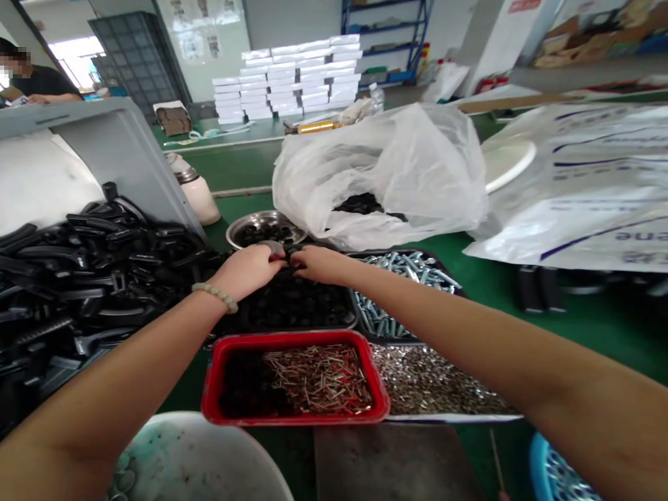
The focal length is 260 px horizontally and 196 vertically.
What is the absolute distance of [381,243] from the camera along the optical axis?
1.558ft

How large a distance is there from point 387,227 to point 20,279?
1.915 feet

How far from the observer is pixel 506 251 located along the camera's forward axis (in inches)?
19.44

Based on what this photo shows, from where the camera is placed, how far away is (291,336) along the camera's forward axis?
1.137 ft

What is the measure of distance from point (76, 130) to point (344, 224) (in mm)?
498

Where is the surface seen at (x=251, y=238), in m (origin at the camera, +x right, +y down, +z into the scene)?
(-0.202, -0.038, 0.609)

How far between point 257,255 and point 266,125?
6.427ft

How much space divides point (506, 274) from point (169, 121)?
2.005 m

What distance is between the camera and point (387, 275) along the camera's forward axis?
336 millimetres

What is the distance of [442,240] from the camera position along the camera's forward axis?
676 millimetres

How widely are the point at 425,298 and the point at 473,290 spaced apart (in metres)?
0.298

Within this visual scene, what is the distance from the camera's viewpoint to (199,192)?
0.577m

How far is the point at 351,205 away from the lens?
0.642 m

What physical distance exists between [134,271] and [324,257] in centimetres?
29.7

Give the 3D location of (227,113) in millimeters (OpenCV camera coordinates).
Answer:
(-742, -1283, 1670)

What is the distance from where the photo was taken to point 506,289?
53.8 cm

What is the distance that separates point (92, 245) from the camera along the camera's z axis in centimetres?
34.5

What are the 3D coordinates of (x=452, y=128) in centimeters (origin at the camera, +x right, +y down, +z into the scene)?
(19.3, -27.8, 51.4)
